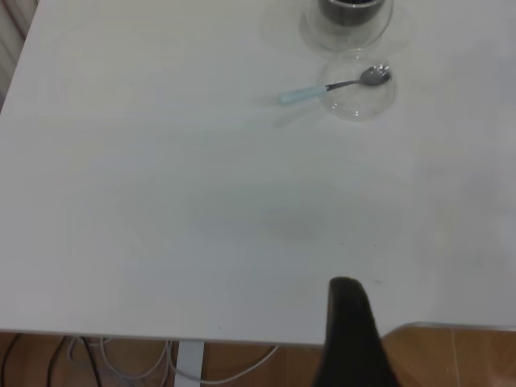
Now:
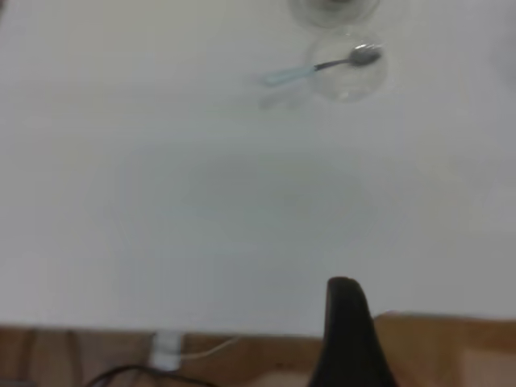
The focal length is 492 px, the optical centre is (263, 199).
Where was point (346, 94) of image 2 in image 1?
[356, 114]
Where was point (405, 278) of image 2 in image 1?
[419, 293]
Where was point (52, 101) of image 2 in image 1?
[75, 125]
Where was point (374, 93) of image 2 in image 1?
[384, 112]
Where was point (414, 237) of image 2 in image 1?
[427, 252]
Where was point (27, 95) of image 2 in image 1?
[51, 120]
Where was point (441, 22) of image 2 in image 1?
[449, 44]
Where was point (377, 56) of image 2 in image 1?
[387, 77]
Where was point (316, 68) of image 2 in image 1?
[327, 88]
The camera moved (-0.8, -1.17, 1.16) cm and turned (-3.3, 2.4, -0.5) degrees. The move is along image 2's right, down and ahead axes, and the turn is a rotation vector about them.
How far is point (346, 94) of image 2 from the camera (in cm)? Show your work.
Match in image 1: (356, 114)
Lens distortion: small
Corrected for the turn = (356, 114) rotated by (3.3, -2.4, 0.5) degrees = (337, 86)
Disparity in x = 337 - 346 = -9 px, too small to triangulate
Depth ~ 53.8 cm
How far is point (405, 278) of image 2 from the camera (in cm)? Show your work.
Match in image 1: (419, 293)
Lens distortion: small
Corrected for the turn = (419, 293) rotated by (3.3, -2.4, 0.5) degrees = (395, 264)
Disparity in y = 264 - 278 = -14 px
Pixels from centre = 264 - 199 = 65 px
Depth = (focal length * move down - pixels from centre * move ahead) / disparity = (492 * (-1.17) - 65 * 1.16) / (-14) = (-575.64 - 75.4) / (-14) = -651.04 / (-14) = 46.5 cm
